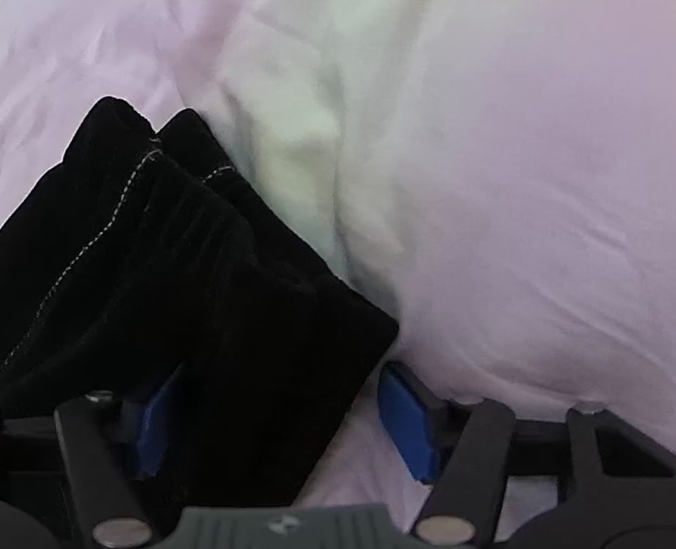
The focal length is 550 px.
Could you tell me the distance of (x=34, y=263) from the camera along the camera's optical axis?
17.0 cm

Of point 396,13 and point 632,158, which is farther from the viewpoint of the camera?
point 396,13

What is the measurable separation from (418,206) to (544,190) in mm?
33

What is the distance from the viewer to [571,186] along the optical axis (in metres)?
0.113

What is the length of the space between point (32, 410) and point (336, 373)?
4.00 inches

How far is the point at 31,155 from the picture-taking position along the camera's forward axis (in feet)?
0.809

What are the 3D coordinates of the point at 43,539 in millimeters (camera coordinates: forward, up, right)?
(51, -32, -33)

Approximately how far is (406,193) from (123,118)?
0.102 metres

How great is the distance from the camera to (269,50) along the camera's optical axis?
0.600 feet

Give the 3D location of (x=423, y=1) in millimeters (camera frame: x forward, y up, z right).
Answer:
(146, 80, 27)

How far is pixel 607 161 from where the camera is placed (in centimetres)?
10.8

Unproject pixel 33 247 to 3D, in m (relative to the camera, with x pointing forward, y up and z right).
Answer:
(0.171, 0.009, -0.107)

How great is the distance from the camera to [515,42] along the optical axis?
0.126 meters

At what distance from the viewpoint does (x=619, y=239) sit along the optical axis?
0.104m

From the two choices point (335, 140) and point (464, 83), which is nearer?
point (464, 83)

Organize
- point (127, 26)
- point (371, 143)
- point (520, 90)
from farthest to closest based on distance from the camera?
point (127, 26)
point (371, 143)
point (520, 90)

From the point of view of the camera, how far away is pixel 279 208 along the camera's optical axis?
158 mm

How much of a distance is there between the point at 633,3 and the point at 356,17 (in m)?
0.087

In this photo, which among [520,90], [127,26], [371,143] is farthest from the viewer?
[127,26]

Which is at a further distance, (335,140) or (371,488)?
(335,140)

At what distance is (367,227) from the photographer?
0.146m

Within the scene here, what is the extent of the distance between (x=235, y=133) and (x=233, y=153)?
0.010 m

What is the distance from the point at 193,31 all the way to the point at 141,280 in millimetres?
117
